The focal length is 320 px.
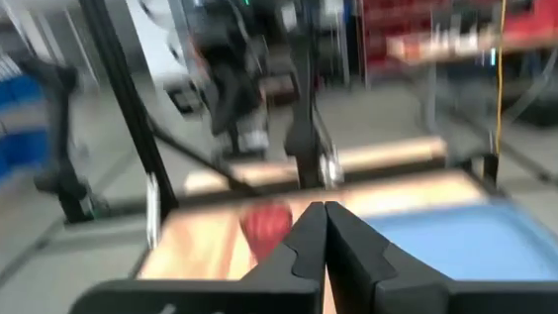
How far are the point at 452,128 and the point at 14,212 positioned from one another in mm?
3842

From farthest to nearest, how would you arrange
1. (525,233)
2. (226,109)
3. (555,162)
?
(555,162)
(525,233)
(226,109)

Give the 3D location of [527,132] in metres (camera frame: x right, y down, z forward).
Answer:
(1.978, -0.197, 2.462)

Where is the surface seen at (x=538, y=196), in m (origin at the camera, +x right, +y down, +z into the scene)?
(1.496, 0.228, 1.778)

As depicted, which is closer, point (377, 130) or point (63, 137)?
point (63, 137)

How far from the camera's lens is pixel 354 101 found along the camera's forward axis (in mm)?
3934

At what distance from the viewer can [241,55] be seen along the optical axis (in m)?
0.41

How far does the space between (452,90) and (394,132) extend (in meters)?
0.73

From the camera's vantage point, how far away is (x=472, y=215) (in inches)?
23.11

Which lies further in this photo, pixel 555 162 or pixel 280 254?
pixel 555 162

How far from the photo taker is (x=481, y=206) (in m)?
0.58

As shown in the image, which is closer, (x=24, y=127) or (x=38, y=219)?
(x=38, y=219)

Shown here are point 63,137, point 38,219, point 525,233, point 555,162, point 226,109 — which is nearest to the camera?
point 226,109

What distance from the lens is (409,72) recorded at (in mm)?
4113

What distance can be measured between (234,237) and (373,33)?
3.73m

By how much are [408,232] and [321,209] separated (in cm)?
55.1

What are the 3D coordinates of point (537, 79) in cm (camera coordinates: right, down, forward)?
(245.7, -73.3, 293.9)

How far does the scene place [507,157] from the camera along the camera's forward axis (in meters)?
2.19

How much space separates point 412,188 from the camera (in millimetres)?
702

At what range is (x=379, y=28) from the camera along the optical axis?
3759 mm

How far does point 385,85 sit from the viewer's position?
4.28m

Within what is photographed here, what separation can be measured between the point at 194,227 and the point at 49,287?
1607mm

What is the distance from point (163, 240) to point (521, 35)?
257.2cm
